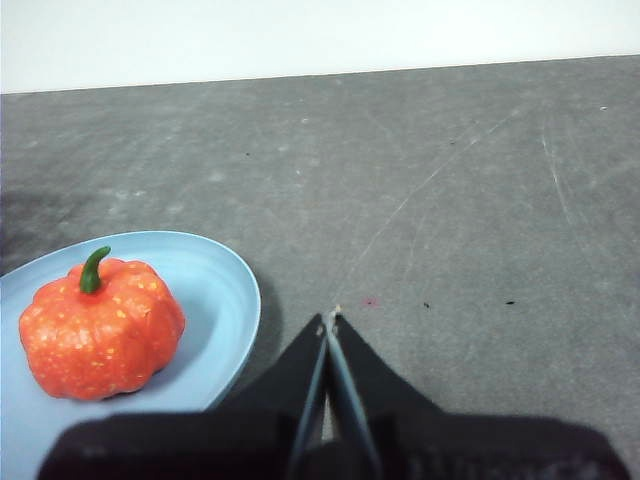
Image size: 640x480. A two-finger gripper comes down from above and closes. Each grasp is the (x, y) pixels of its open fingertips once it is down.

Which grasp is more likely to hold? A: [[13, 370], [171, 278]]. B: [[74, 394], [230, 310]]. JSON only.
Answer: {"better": "A", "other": "slips"}

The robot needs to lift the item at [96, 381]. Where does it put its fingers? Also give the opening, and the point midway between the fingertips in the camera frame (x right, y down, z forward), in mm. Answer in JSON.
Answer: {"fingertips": [[10, 364], [178, 282]], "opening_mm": 90, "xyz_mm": [-123, 44, 246]}

